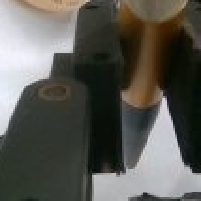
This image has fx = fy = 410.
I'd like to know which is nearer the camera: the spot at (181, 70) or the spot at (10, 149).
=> spot at (10, 149)
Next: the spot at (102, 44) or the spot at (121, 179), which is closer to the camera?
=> spot at (102, 44)
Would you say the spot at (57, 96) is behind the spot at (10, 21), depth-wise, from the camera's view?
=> No
